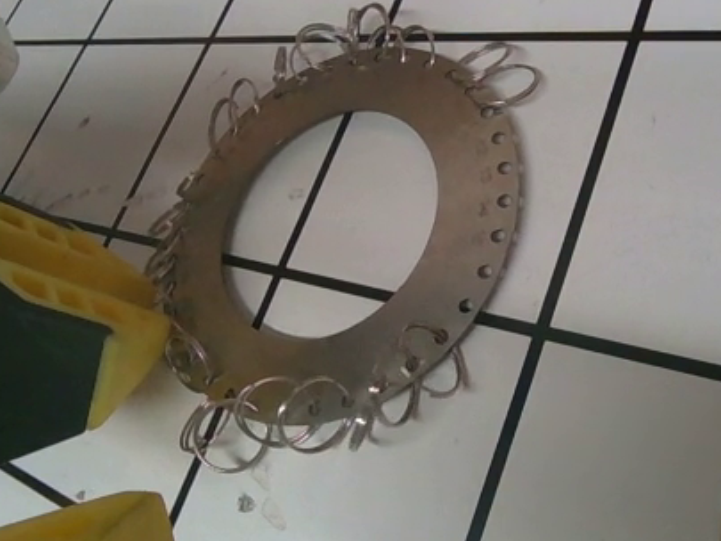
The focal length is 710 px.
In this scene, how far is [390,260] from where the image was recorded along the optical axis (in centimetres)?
22.7

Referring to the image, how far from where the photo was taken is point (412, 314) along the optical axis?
0.692 ft

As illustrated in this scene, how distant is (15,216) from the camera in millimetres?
236

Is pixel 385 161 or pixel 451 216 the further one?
pixel 385 161

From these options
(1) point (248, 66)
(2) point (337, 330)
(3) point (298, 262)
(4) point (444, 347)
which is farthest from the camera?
(1) point (248, 66)

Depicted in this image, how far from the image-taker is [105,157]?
1.103 ft

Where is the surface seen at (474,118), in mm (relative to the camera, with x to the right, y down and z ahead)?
(38, -50, 228)

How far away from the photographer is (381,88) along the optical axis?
25.7cm

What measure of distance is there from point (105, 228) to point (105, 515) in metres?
0.25

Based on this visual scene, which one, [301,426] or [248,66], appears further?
[248,66]

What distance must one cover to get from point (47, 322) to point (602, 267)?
5.91 inches

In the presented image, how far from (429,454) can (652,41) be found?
14.1cm

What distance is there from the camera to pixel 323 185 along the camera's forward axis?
0.26 m

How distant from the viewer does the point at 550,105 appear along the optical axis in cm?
21.8

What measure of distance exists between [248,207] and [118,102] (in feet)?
0.40

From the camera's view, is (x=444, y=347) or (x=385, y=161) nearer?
(x=444, y=347)

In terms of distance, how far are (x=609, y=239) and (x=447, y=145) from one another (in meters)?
0.07

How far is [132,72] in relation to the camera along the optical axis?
356mm

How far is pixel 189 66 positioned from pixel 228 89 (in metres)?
0.04

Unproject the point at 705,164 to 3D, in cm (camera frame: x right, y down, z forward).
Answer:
(9.4, -2.9, 18.4)

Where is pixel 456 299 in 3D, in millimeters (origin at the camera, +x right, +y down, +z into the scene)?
(28, 9, 205)

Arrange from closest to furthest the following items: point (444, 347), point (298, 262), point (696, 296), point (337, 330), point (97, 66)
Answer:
point (696, 296) → point (444, 347) → point (337, 330) → point (298, 262) → point (97, 66)

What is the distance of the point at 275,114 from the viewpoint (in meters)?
0.28
